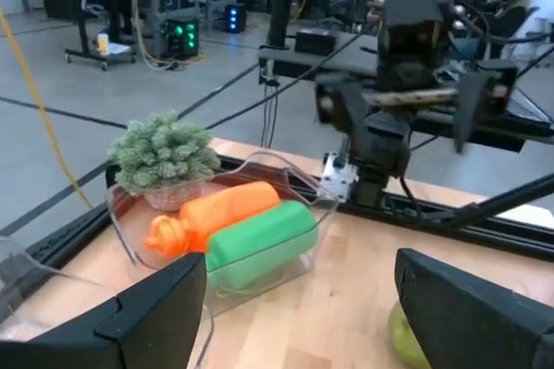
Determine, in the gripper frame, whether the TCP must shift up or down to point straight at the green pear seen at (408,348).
The gripper should go down.
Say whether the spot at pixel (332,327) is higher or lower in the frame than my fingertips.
The spot at pixel (332,327) is lower in the frame.
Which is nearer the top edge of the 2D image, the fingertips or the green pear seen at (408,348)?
The fingertips are closer to the top edge than the green pear seen at (408,348).
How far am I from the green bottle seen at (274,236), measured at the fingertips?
Around 12.6in to the green bottle seen at (274,236).
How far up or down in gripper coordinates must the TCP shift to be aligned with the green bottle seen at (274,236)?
You'd move 5.2in down.
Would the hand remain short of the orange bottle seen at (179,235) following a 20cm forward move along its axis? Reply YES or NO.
YES
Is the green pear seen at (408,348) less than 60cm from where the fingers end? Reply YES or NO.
YES
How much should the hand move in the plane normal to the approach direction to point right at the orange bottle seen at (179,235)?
Move the gripper 4.6in left and 5.2in down.
